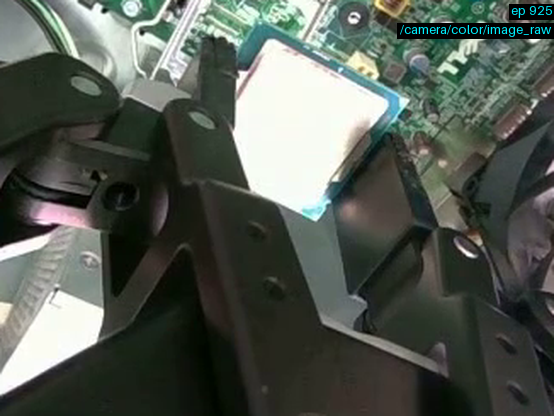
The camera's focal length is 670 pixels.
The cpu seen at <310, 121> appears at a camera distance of 15 cm.
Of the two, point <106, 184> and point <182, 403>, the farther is point <106, 184>.
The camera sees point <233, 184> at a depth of 10 cm.
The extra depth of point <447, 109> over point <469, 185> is 4 cm.
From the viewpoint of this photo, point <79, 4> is 27 cm away.
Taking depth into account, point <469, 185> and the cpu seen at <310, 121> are 12 cm apart.
